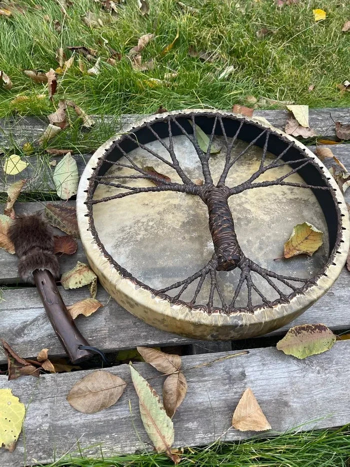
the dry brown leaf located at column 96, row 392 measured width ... 2.1 inches
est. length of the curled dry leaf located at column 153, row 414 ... 5.7 inches
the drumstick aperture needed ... 2.3 inches
